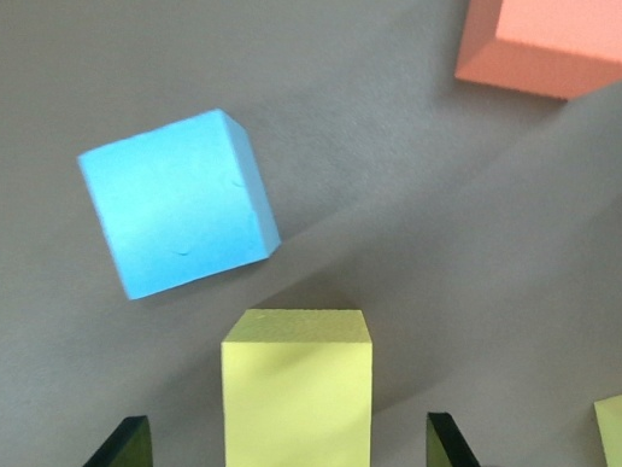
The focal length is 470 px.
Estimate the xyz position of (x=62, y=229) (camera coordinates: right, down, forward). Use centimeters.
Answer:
(-12.9, -0.2, 24.4)

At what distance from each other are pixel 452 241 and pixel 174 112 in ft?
0.51

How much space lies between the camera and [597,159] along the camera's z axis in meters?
0.23

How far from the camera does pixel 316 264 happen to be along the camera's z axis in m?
0.24

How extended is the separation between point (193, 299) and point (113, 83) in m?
0.12

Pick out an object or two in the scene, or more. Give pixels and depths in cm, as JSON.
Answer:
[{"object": "yellow block", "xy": [295, 397], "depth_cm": 18.6}, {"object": "orange block", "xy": [570, 23], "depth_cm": 17.1}, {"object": "light blue block", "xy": [179, 203], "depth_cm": 18.5}]

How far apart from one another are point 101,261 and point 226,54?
0.12m

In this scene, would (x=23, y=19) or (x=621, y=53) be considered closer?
(x=621, y=53)

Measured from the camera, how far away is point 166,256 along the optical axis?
0.611 ft

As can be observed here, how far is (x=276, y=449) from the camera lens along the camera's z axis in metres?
0.19

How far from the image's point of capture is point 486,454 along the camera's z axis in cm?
24.6

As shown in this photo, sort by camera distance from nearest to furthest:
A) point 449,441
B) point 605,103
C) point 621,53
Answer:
point 449,441 < point 621,53 < point 605,103

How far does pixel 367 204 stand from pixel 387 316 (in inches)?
2.34

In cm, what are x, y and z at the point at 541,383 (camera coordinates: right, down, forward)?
(12.3, 8.0, 24.2)

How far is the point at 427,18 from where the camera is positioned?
0.23 meters

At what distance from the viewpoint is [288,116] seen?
237 mm

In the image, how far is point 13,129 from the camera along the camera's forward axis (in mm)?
241

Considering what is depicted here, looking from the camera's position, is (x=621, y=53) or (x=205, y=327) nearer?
(x=621, y=53)
